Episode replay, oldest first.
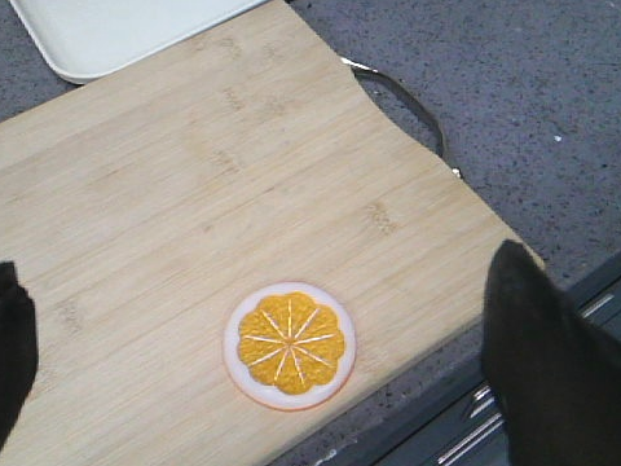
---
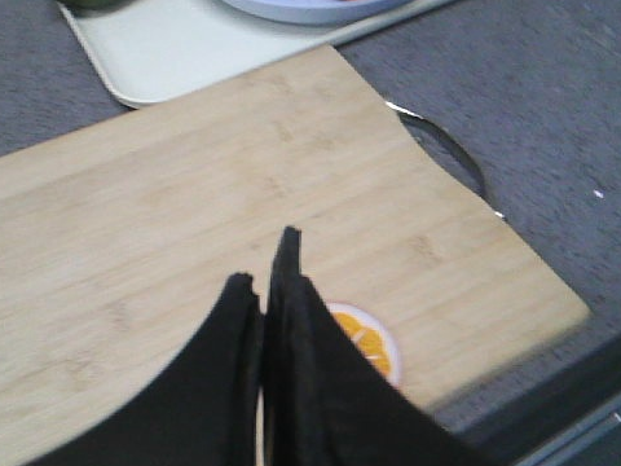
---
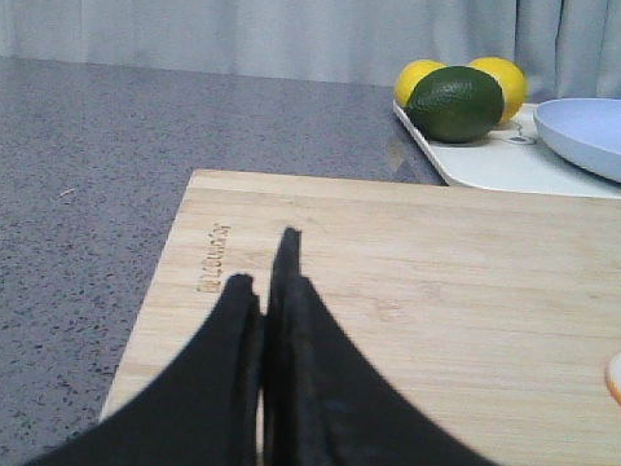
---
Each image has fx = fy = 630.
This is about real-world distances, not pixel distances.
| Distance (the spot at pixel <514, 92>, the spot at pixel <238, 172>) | 31.5cm |
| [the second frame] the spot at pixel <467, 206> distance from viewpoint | 34.7cm |
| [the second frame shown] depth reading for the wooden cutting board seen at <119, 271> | 32.2cm |
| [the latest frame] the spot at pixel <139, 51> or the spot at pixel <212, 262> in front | The spot at pixel <212, 262> |
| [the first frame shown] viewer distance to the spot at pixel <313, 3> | 42.7cm |
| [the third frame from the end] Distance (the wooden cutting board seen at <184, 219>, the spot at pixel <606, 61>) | 26.7cm |
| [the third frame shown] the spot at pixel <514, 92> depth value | 59.8cm |
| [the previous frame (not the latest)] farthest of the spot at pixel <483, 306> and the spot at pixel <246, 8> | The spot at pixel <246, 8> |
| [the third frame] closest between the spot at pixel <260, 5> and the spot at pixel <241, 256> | The spot at pixel <241, 256> |
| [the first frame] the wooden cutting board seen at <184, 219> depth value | 32.2cm |
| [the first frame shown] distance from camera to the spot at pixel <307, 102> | 36.0cm |
